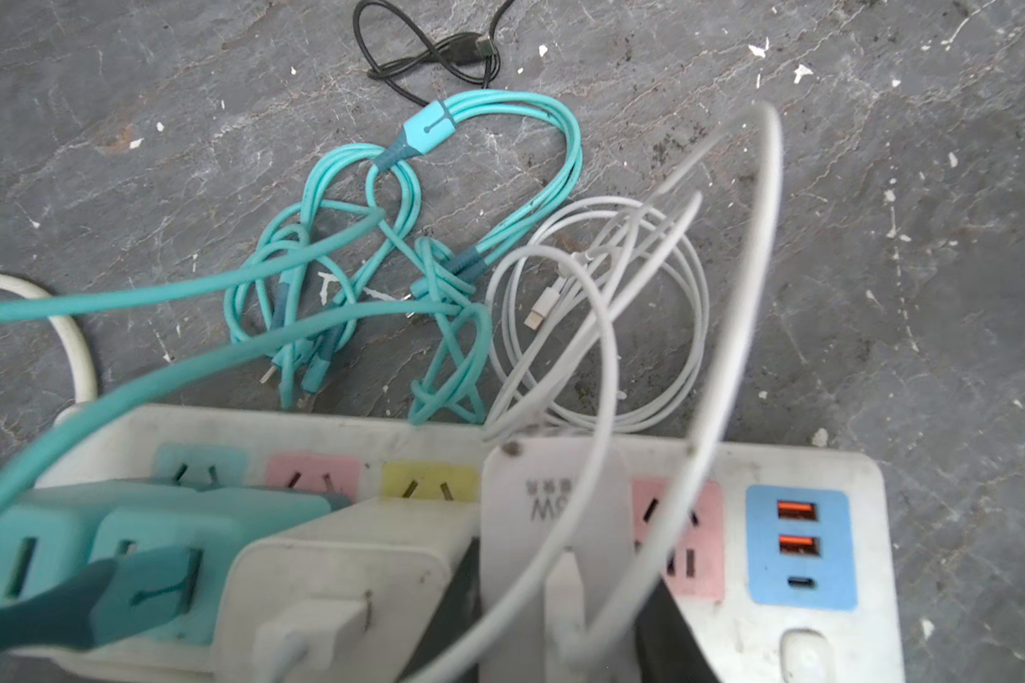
Operator: Should someone behind the camera, looking the same way, grab the white power strip at 794,626 with their right or left hand if they want to reach across their body?
[1] left
[2] right
Robot: 1
Operator: Suppose you stand behind the camera facing the same way. Which shoulder, left or right, is the blue USB block at 802,573 farther from?
[1] right
[2] left
Robot: 2
